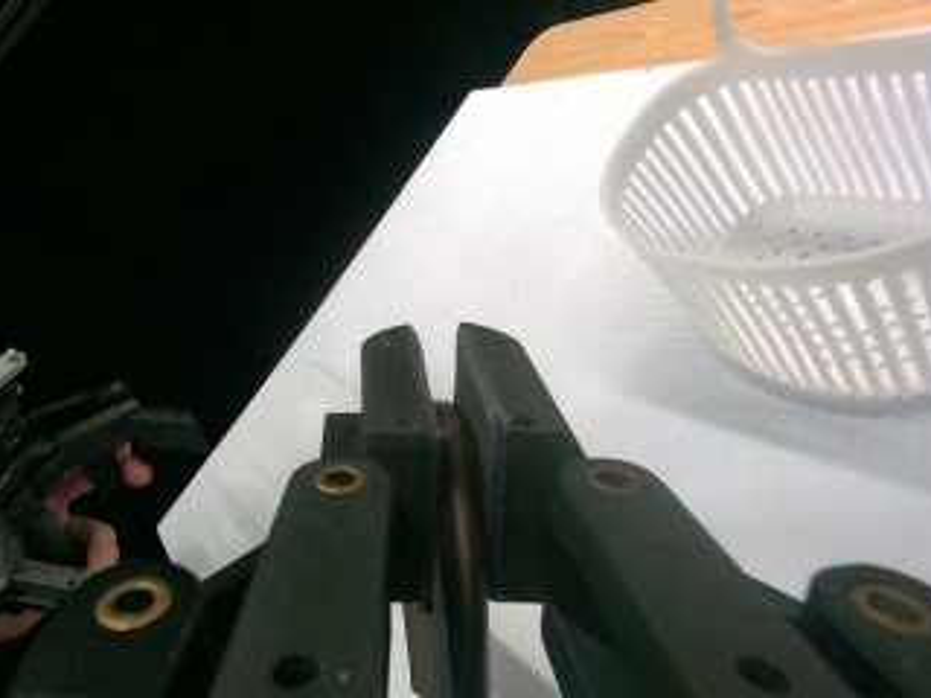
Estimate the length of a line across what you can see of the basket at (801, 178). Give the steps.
Actual size ≈ 12.6 cm
Edge pixels: (798, 50), (798, 394)
Size in pixels = 394 − 50 = 344 px
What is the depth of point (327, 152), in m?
1.20
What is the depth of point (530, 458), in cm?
7.8
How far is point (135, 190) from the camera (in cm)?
103.0
